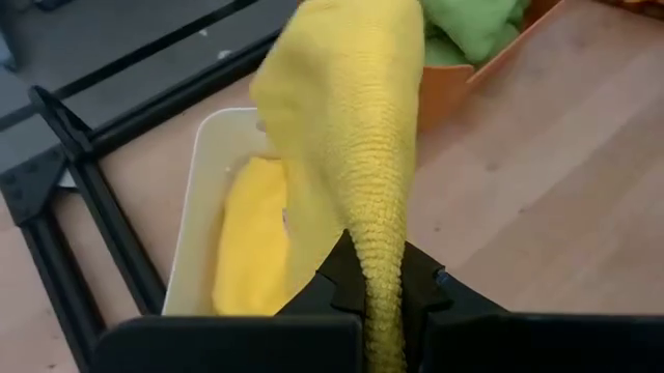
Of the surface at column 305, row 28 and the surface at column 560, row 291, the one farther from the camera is the surface at column 560, row 291.
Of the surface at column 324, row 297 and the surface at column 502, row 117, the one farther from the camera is the surface at column 502, row 117.
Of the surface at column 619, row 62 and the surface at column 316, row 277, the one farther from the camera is the surface at column 619, row 62.
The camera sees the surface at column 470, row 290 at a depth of 65 millimeters.
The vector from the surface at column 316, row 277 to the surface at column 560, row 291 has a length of 326 millimeters.
